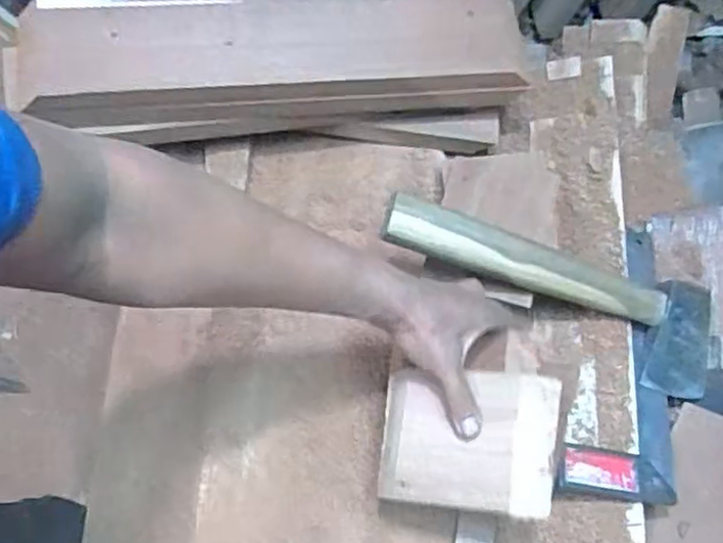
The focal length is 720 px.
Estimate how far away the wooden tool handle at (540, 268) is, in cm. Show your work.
Opposite edges: (388, 214), (664, 314)
Real size ≈ 27.4 cm
Size in pixels = sqrt((664 - 388)^2 + (314 - 214)^2) = 294 px
Distance from the camera = focal length * real size / size in pixels = 720 * 27.4 / 294 = 67.1 cm
